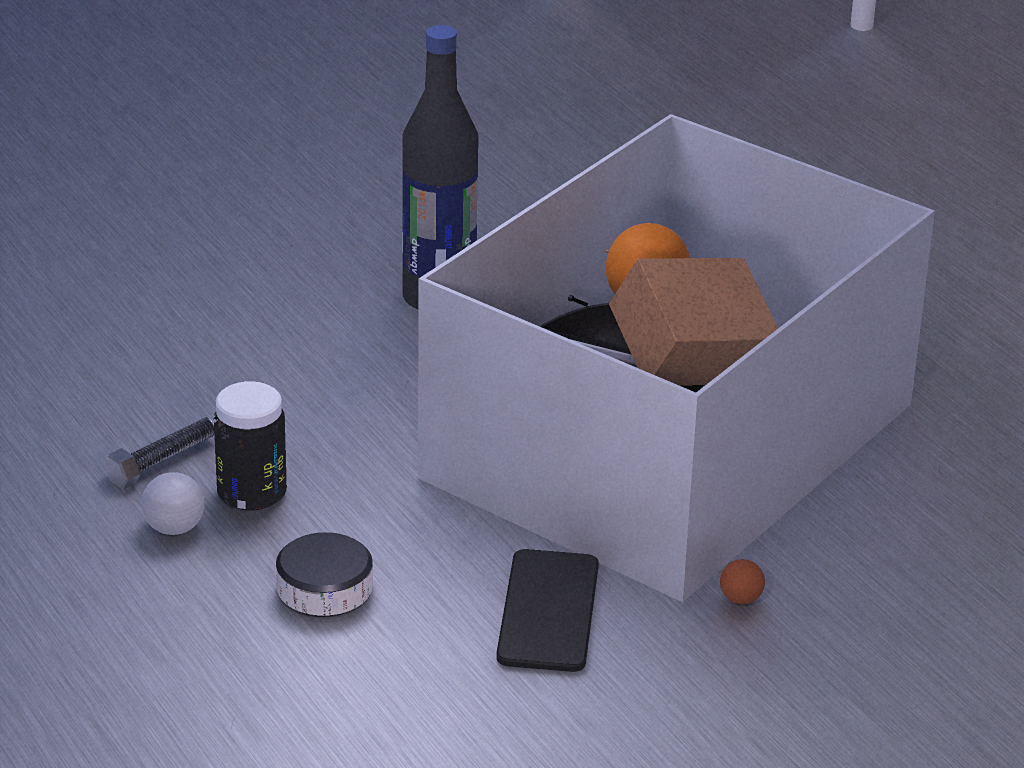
Question: What is the Euclidean distance between the spot at (x=25, y=215) and the ball @ (x=742, y=581)? A rough figure will do.
Answer: approx. 1.0 metres

Question: How far is the box @ (x=690, y=316) located from the spot at (x=893, y=386)? A rough figure will do.
Answer: approx. 0.3 metres

Question: the depth at the ball @ (x=742, y=581)? A rough figure will do.
Answer: approx. 2.4 metres

Question: Is the spot at (x=931, y=312) nearer to the point the photo was taken from than the phone @ (x=548, y=610)? Answer yes or no.
Answer: no

Question: Estimate the extra distance from the camera to the spot at (x=847, y=165) compared with the spot at (x=893, y=386). A rough figure will do.
Answer: approx. 0.4 metres

Question: please estimate depth for the box @ (x=690, y=316)
A rough figure will do.
Answer: approx. 2.5 metres

Question: The spot at (x=244, y=522) and the spot at (x=25, y=215): which of them is farther from the lens?
Answer: the spot at (x=25, y=215)

Question: which is deeper the spot at (x=807, y=137) or the spot at (x=168, y=381)
Answer: the spot at (x=807, y=137)

